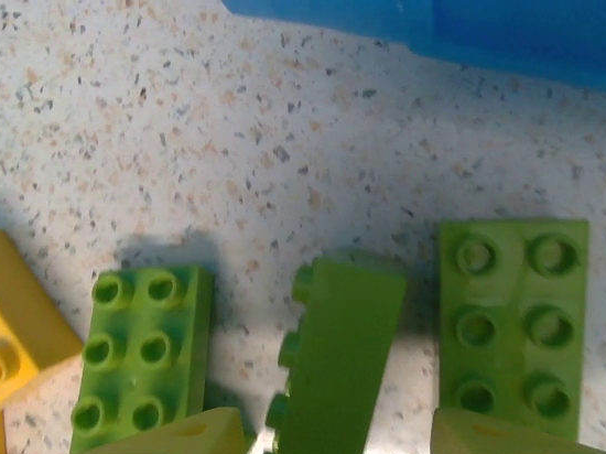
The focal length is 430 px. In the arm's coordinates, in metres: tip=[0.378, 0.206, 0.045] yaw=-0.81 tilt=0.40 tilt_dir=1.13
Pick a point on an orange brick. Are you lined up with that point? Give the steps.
Orange brick: at (3, 320)
Where the gripper would land: (336, 427)
Error right in the picture ≈ -0.095 m
Error up in the picture ≈ 0.019 m
Picture right, in the arm's axes = (cos(yaw), sin(yaw)) = (cos(-0.81), sin(-0.81)) = (0.689, -0.724)
Picture up, in the arm's axes = (-sin(yaw), cos(yaw)) = (0.724, 0.689)
Move = error right · picture right + error up · picture up = -0.095 · (0.689, -0.724) + 0.019 · (0.724, 0.689) = (-0.052, 0.082) m
Target = tip + move = (0.378, 0.206) + (-0.052, 0.082) = (0.326, 0.288) m
Distance to move = √((-0.052)² + 0.082²) = 0.097 m
Lined up (within 0.02 m)? 0.097 ≥ 0.02, so no
